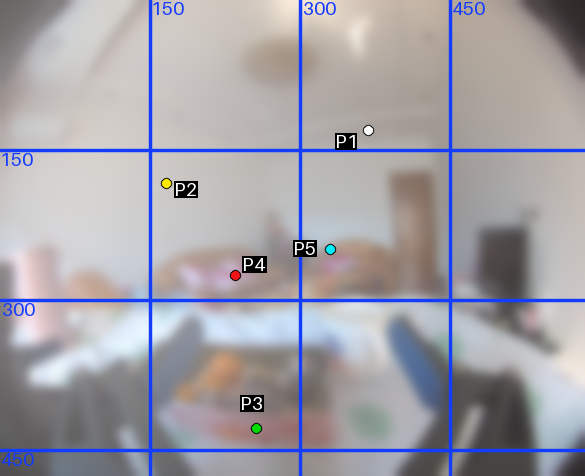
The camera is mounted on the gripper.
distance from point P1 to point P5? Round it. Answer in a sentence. The real-world distance between point P1 and point P5 is approximately 2.3 meters.
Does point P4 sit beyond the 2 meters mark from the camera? yes
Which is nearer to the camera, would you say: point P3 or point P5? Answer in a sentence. Of point P3 and point P5, the shallower in depth is point P3.
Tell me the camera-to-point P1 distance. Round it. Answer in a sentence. The camera is separated from point P1 by 3.5 meters.
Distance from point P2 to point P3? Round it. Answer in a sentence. Going straight from point P3 to point P2 covers 3.3 meters.
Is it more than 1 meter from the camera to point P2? yes
